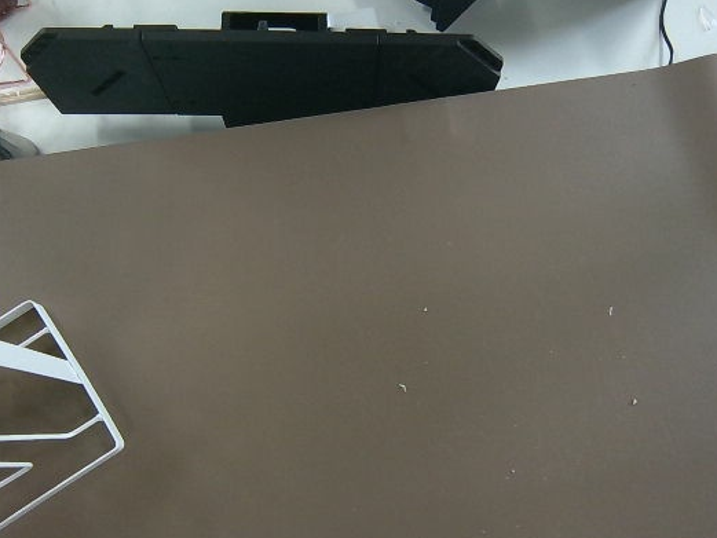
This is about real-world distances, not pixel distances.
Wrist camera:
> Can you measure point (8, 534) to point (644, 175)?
The real-world distance between point (8, 534) and point (644, 175) is approximately 562 millimeters.
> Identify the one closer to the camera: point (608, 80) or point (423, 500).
Checking point (608, 80) against point (423, 500), the one with less depth is point (423, 500).
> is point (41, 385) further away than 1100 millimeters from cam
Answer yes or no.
No
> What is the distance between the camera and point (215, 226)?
Measured from the camera, point (215, 226) is 512 millimeters away.
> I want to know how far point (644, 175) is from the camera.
Measured from the camera, point (644, 175) is 537 millimeters away.
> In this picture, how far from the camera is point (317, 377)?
In this image, the depth of point (317, 377) is roughly 484 millimeters.
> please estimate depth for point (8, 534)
As far as I can tell, point (8, 534) is 446 millimeters from the camera.
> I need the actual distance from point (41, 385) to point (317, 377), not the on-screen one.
Between point (41, 385) and point (317, 377), the distance is 204 millimeters.
